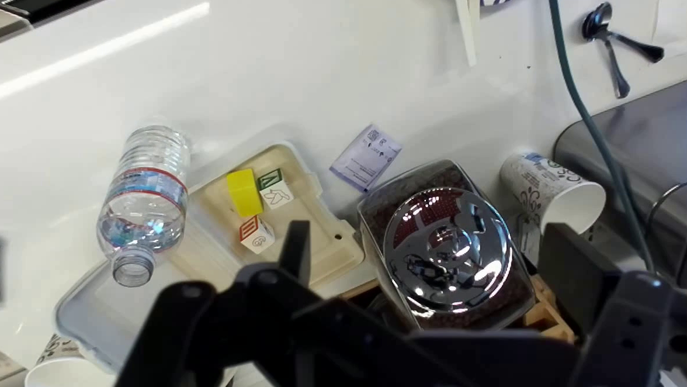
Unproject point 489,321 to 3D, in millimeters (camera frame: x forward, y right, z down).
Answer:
(468, 159, 140)

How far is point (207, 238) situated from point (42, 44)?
24.4 centimetres

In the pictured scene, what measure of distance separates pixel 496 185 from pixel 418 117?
184mm

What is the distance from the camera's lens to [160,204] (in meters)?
0.333

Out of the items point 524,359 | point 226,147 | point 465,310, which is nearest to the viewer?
point 524,359

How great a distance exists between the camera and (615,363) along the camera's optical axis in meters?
0.077

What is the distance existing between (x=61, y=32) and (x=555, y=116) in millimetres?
573

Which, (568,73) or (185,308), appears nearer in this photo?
(185,308)

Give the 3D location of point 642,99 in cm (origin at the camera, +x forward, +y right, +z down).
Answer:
(59.3, 41.4, -13.0)

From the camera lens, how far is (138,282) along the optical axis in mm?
308

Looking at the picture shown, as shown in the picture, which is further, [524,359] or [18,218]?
[18,218]

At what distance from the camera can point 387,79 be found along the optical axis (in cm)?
48.1

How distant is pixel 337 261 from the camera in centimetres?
60.1

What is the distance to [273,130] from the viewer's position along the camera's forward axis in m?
0.480

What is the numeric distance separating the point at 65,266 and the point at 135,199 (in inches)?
10.18

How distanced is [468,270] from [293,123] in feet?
0.804

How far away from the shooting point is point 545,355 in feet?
0.294

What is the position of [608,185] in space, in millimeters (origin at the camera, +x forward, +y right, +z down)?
(534, 330, -11)

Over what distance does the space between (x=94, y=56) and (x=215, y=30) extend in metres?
0.114

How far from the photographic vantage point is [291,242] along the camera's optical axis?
0.136 m

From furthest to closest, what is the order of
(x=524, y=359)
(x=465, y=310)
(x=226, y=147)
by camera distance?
(x=226, y=147)
(x=465, y=310)
(x=524, y=359)

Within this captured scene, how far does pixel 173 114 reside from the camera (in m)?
0.443

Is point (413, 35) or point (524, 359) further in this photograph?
point (413, 35)
